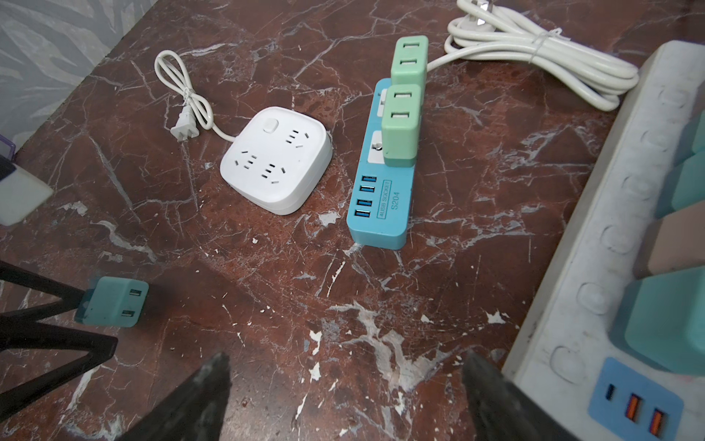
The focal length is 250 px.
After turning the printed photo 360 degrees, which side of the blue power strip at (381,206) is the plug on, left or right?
Left.

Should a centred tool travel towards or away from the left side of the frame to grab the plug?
Towards.

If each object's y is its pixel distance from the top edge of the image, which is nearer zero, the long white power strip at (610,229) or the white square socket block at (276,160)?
The white square socket block.

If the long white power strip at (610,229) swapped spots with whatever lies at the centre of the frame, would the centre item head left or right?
Right.

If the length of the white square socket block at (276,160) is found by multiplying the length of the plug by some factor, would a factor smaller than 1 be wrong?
Yes.

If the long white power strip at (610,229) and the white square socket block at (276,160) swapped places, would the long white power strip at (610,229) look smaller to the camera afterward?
Yes.

